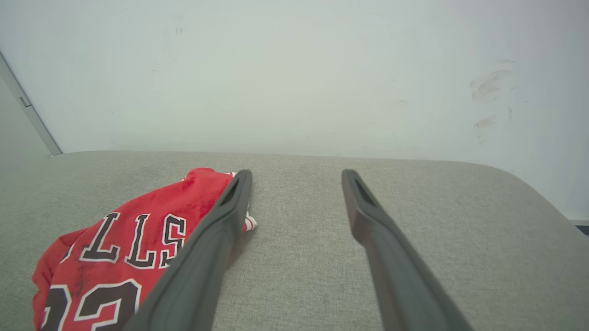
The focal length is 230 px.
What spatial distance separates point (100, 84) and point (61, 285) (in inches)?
28.10

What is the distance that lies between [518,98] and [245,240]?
2.203 ft

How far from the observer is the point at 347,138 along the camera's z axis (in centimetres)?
61.7

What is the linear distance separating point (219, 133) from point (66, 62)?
505 millimetres

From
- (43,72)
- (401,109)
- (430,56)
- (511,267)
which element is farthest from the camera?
(43,72)

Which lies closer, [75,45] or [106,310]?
[106,310]

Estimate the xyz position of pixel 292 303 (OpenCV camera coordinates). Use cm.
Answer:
(0.0, 13.5, 21.1)

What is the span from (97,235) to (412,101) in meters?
0.621

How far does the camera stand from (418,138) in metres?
0.585

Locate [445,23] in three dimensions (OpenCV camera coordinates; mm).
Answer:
(320, -291, 457)

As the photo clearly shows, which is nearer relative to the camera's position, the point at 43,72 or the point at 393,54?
the point at 393,54

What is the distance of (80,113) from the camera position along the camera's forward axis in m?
0.719

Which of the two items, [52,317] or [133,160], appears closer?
[52,317]

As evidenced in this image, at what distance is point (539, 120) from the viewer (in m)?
0.512

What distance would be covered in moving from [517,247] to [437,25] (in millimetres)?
444

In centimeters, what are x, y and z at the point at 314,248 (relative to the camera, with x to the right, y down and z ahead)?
(2.5, 10.1, 26.0)

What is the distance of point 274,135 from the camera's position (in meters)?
0.647

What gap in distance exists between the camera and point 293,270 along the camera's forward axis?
239mm

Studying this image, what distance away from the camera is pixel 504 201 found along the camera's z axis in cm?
32.4

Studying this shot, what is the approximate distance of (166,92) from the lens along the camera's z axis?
633 mm

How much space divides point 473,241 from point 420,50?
1.361ft

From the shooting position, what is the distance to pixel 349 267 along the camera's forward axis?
0.785 feet

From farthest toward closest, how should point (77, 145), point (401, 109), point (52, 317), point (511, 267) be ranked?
point (77, 145) → point (401, 109) → point (511, 267) → point (52, 317)
